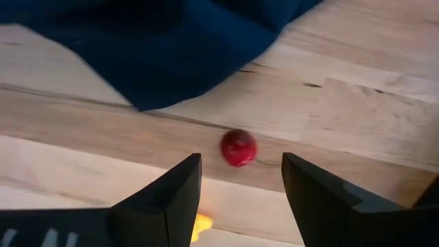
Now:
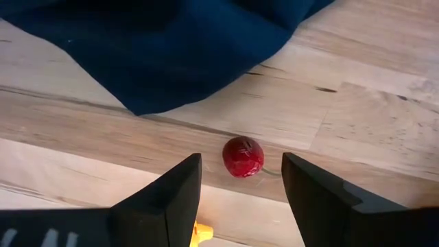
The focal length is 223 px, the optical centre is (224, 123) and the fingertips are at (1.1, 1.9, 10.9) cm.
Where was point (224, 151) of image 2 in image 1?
[221, 144]
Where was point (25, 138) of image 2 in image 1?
[32, 136]
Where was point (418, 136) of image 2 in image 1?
[394, 126]
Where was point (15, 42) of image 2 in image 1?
[24, 45]
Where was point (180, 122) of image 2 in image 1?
[179, 117]
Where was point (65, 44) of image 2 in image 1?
[74, 46]
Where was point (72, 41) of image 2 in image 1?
[80, 42]
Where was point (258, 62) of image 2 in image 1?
[249, 60]
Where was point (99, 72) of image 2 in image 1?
[106, 70]
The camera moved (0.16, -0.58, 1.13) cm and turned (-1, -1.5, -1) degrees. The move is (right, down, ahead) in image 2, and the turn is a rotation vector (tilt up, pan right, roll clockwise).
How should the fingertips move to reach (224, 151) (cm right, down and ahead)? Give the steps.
In image 1: (221, 144)
Lens distortion: small
Without the rotation = (221, 144) rotated by (1, 1.5, 1) degrees = (227, 140)
Parallax in y = 140 − 151 = -11 px
Pixels from centre = 140 − 123 = 17 px
Depth = (focal length × move down − pixels from centre × move ahead) ÷ parallax = (223 × (-0.58) − 17 × 1.13) ÷ (-11) = (-129.34 − 19.21) ÷ (-11) = -148.55 ÷ (-11) = 13.5 cm
Right of the camera = (x − centre x) × depth ÷ focal length = (224 − 224) × 13.5 ÷ 223 = 0.0 cm
Down from the camera = (y − centre y) × depth ÷ focal length = (151 − 123) × 13.5 ÷ 223 = 1.7 cm
Offset = (right, down, depth) − fingertips = (0.0, 1.7, 13.5) − (1.1, 1.9, 10.9) = (-1.1, -0.2, 2.6) cm
Would closing now pinch that exact spot? no
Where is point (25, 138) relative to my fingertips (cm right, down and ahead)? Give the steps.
In image 1: (32, 136)
Lens distortion: small
Without the rotation = (32, 136) rotated by (1, 1.5, 1) degrees = (42, 129)
Parallax in x = 42 − 25 = 17 px
Pixels from centre = 42 − 224 = -182 px
Depth = (focal length × move right − pixels from centre × move ahead) ÷ parallax = (223 × 0.16 − (-182) × 1.13) ÷ 17 = (35.68 − (-205.66)) ÷ 17 = 241.34 ÷ 17 = 14.2 cm
Right of the camera ≈ -12.9 cm
Down from the camera ≈ 1.0 cm
Offset = (right, down, depth) − fingertips = (-12.9, 1.0, 14.2) − (1.1, 1.9, 10.9) = (-14.0, -0.9, 3.3) cm
Would closing now pinch that exact spot? no
